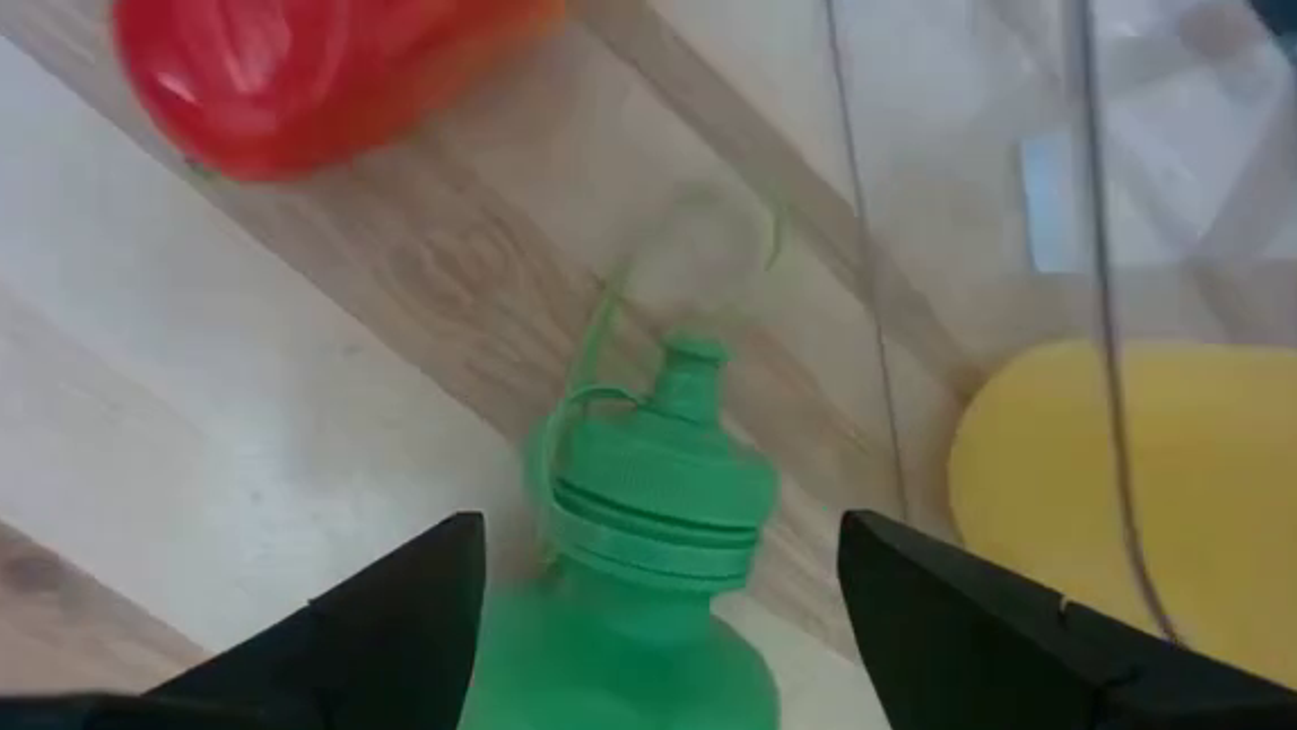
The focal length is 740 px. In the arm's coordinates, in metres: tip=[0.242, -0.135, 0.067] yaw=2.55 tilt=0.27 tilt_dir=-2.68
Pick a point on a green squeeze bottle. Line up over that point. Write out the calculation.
Green squeeze bottle: pixel (624, 656)
Spot straight below the gripper: (635, 493)
Offset right in the image ≈ -0.002 m
Offset up in the image ≈ -0.033 m
Image right, in the arm's axes = (cos(yaw), sin(yaw)) = (cos(2.55), sin(2.55)) = (-0.830, 0.558)
Image up, in the arm's axes = (-sin(yaw), cos(yaw)) = (-0.558, -0.830)
Move = offset right × image right + offset up × image up = -0.002 × (-0.830, 0.558) + (-0.033) × (-0.558, -0.830) = (0.020, 0.026) m
Target = tip + move = (0.242, -0.135) + (0.020, 0.026) = (0.262, -0.109) m
Distance to move = √(0.020² + 0.026²) = 0.033 m
Lined up already (within 0.02 m)? 0.033 ≥ 0.02, so no
